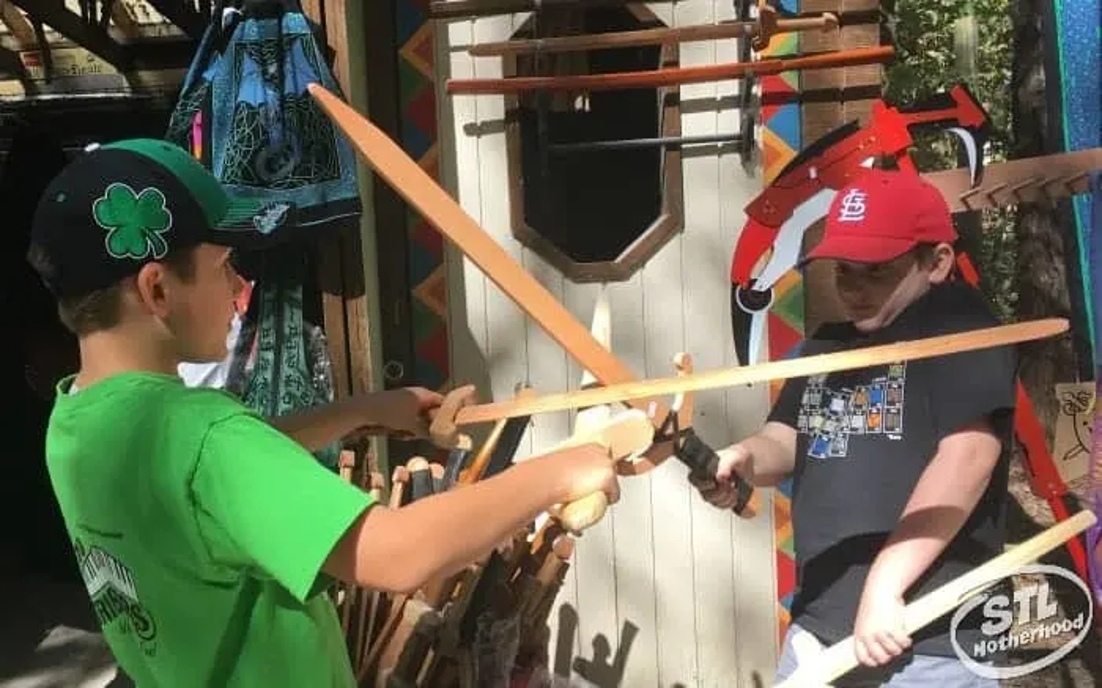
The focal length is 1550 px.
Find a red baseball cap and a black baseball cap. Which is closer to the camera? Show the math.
Red baseball cap: at (883, 218), depth ≈ 187.9 cm
Black baseball cap: at (137, 214), depth ≈ 152.0 cm
Compare the depths: 152.0 < 187.9
Closer to the camera: black baseball cap
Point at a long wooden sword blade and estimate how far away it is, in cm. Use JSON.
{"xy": [772, 370], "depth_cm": 171.5}
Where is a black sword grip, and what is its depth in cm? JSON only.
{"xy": [709, 468], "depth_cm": 184.5}
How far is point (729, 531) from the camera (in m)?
2.48
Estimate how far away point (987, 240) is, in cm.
196.7
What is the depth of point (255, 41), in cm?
236.1
